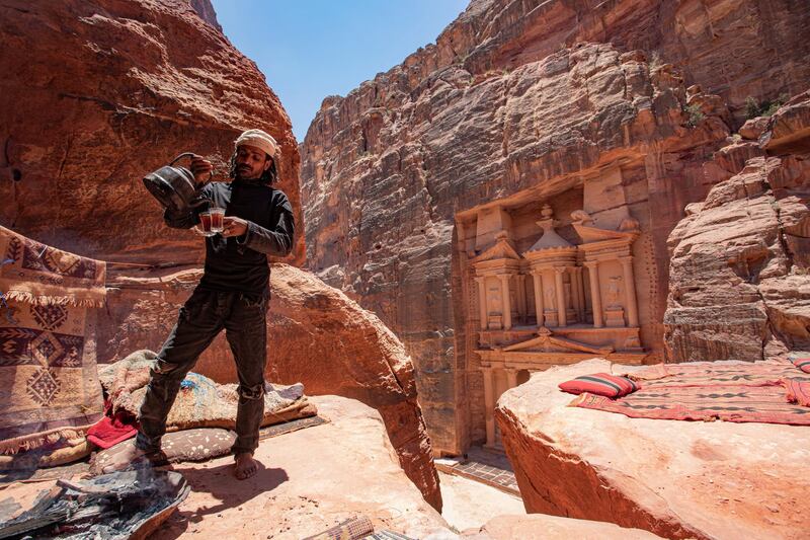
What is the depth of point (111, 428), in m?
2.678
